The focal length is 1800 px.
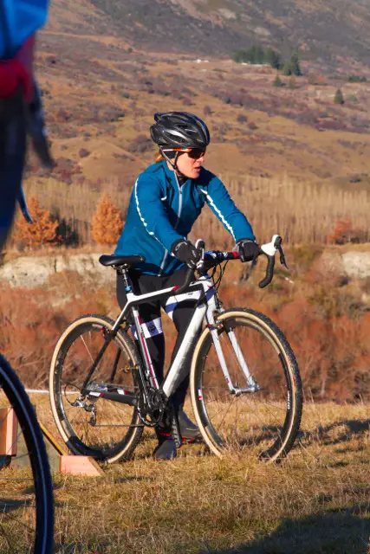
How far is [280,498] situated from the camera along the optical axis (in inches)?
326

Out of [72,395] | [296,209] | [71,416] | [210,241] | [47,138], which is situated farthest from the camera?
[296,209]

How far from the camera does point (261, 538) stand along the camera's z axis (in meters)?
7.13

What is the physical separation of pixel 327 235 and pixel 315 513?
2484 inches

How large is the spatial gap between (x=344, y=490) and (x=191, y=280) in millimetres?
1861

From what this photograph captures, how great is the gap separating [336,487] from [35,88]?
6.27m

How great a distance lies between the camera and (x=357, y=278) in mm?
57403

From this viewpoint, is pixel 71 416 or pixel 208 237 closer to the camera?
pixel 71 416

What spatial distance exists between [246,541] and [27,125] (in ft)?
15.5

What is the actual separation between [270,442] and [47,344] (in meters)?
21.9

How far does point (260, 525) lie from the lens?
752 cm

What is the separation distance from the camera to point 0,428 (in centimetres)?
599

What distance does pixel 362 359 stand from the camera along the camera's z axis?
3474cm

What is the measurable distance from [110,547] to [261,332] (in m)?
3.08

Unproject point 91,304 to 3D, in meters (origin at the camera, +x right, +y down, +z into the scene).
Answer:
(-2.24, 0.65, 43.00)

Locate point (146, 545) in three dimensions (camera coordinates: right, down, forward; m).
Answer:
(-0.15, 1.02, 6.80)

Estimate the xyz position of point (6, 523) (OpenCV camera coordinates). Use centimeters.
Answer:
(-64, 88, 640)

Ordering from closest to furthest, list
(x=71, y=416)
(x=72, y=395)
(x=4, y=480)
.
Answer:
(x=4, y=480), (x=71, y=416), (x=72, y=395)

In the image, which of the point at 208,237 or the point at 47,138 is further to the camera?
the point at 208,237

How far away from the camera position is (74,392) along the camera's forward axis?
1251 centimetres

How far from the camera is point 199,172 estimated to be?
10.4 m

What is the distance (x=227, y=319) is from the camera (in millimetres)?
9991

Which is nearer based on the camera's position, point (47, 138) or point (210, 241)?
point (47, 138)
